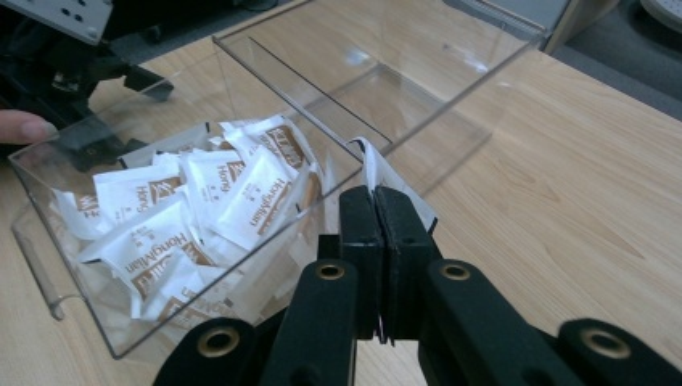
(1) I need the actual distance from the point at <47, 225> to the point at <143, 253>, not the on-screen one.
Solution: 4.6 cm
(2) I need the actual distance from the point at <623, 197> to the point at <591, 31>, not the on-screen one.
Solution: 152.6 cm
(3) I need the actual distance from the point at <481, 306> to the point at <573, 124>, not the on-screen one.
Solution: 37.3 cm
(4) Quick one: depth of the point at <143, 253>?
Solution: 19.5 cm
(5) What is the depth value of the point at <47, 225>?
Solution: 17.3 cm
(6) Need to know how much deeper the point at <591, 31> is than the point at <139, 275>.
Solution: 124.2 cm
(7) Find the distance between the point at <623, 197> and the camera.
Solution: 30.6 cm
